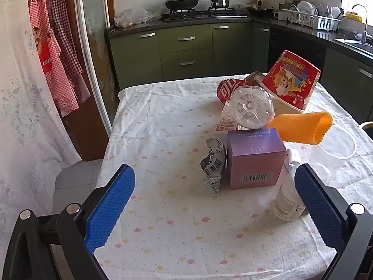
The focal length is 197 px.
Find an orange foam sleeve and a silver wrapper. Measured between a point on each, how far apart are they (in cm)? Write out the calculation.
Orange foam sleeve: pixel (306, 126), depth ≈ 25.0 cm
Silver wrapper: pixel (214, 168), depth ≈ 26.6 cm
Difference across the image ≈ 14.1 cm
Depth difference = 26.6 - 25.0 = 1.6 cm
Total distance = √(difference across the image² + depth difference²) = √(14.1² + 1.6²) = 14.2 cm
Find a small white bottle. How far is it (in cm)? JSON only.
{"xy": [287, 200], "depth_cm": 21.4}
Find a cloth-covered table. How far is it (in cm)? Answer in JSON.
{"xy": [182, 222], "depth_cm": 24.2}
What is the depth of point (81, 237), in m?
0.049
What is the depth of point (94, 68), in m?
1.003
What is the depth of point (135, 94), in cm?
52.2
